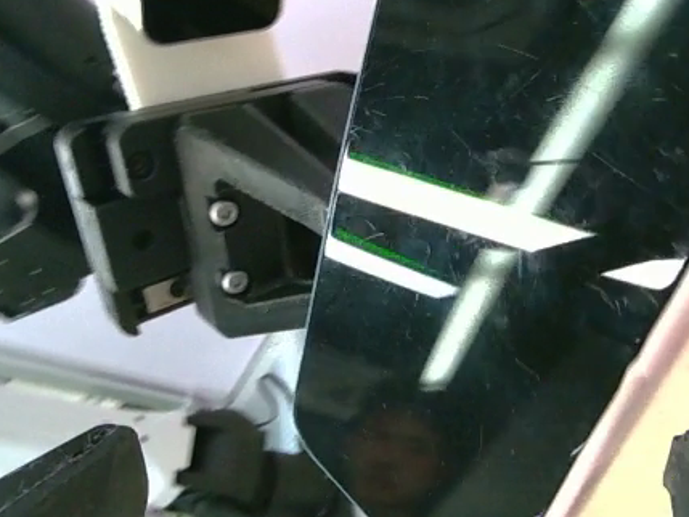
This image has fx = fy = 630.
Which of the point at (0,82) or the point at (688,232) is the shorter distance from the camera? Format: JSON
=> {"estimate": "point at (688,232)"}
Based on this photo, what's the distance between the point at (538,501) and the black screen at (562,219)? Measure in centimetres. Format: JSON
=> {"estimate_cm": 5}
How far into the scene is the black screen at (562,219), counting from the camera? Measure in centimetres. Format: JSON
=> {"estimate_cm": 9}
So how far away from us is the point at (670,280) in this picture? Measure in centimetres. Format: JSON
=> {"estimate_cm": 8}
closer to camera: the point at (376,161) or the point at (89,270)? Format: JSON
=> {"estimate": "point at (376,161)"}
How far off is the point at (357,281) from whoever took this picture? Measure in centimetres. Format: JSON
=> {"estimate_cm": 13}
From the camera, how far is the point at (538,501)? Measure in centimetres. Format: JSON
=> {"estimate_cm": 11}
How far apart are the point at (0,82) and the point at (357,281) in real space, point to point? Measure in centimetres. Format: JSON
=> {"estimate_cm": 16}
